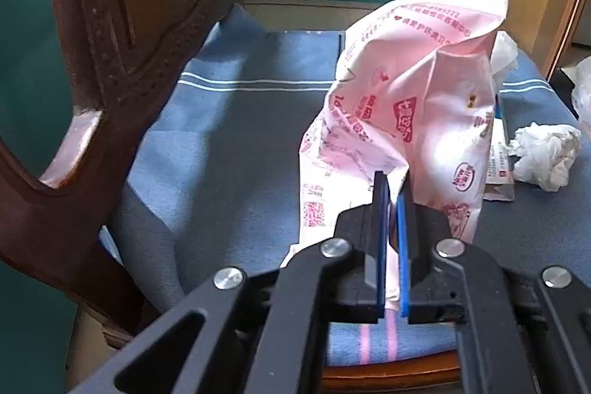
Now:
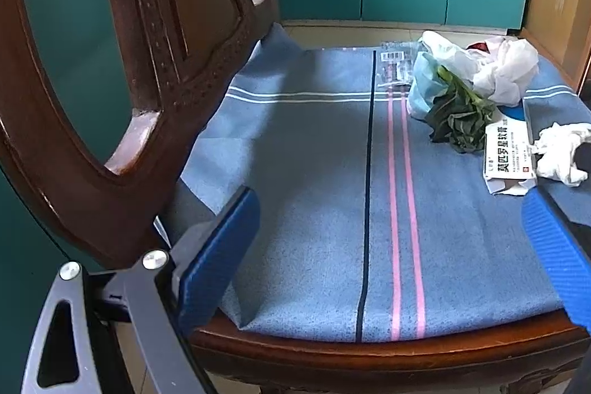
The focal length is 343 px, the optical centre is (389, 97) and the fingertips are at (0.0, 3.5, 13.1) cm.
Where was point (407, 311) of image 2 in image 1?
[377, 335]
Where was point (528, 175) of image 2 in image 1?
[505, 179]
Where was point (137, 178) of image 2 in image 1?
[77, 188]
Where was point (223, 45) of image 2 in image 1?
[176, 28]
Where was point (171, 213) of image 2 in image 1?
[117, 222]
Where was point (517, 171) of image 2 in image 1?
[493, 175]
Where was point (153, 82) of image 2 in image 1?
[93, 76]
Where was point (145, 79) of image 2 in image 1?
[85, 72]
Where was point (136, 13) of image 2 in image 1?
out of view
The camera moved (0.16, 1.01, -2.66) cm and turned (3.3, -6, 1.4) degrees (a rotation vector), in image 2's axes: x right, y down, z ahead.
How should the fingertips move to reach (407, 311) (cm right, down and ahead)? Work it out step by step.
Same point in image 1: (377, 335)
Lens distortion: too large to triangulate
Depth ≈ 16.9 cm
Right of the camera ≈ 1.0 cm
Down from the camera ≈ 12.3 cm
Offset = (right, down, depth) - fingertips = (1.0, 12.3, 16.9) - (0.0, 3.5, 13.1) = (1.0, 8.8, 3.8) cm
If I closed now, would that point be between the fingertips? no
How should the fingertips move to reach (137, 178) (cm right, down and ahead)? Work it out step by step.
Same point in image 1: (77, 188)
Lens distortion: too large to triangulate
Depth ≈ 15.0 cm
Right of the camera ≈ -14.2 cm
Down from the camera ≈ 4.6 cm
Offset = (right, down, depth) - fingertips = (-14.2, 4.6, 15.0) - (0.0, 3.5, 13.1) = (-14.2, 1.1, 1.9) cm
If I closed now, would that point be between the fingertips? no
